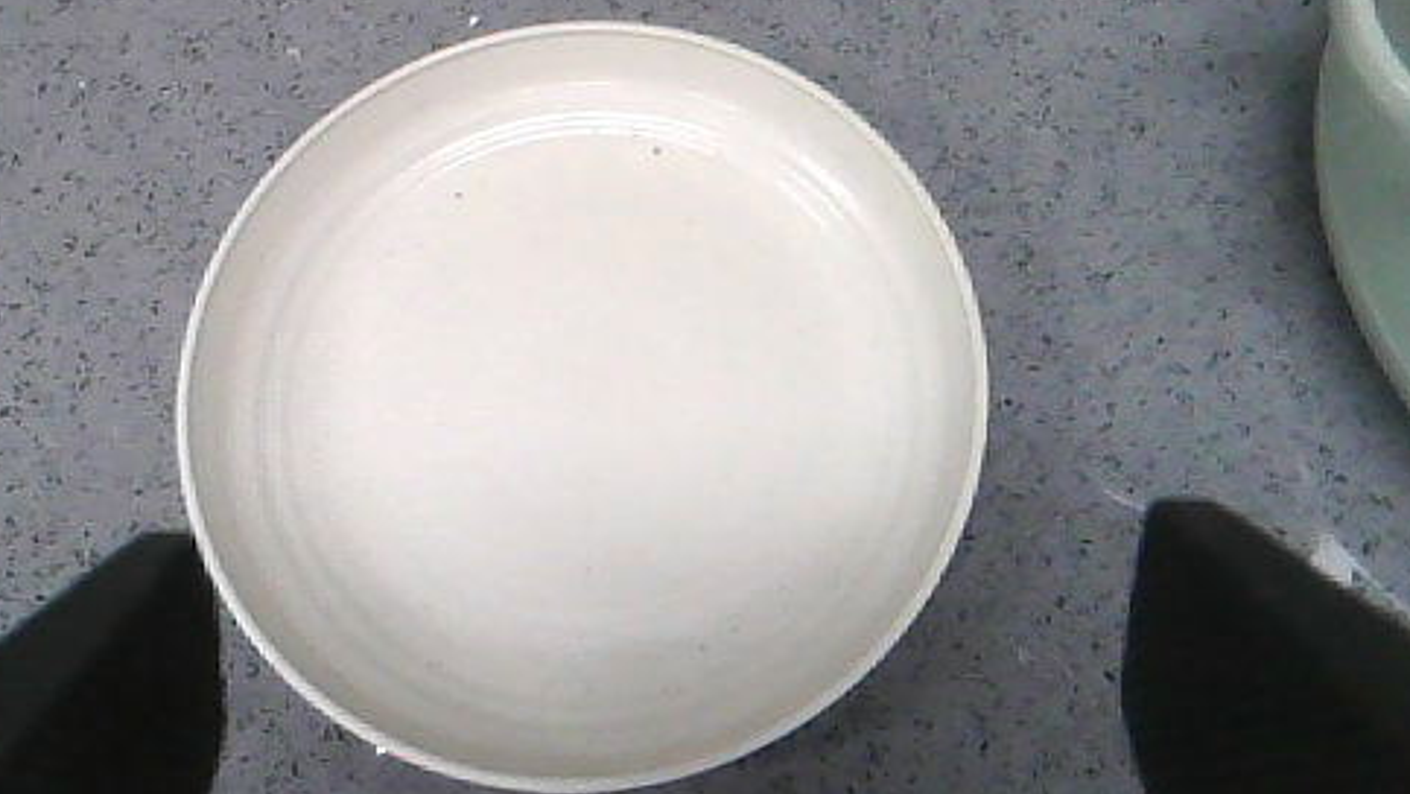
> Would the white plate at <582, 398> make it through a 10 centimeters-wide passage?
No.
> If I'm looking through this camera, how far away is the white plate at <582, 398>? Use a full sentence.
Looking through the camera, the white plate at <582, 398> is about 36.8 centimeters away.
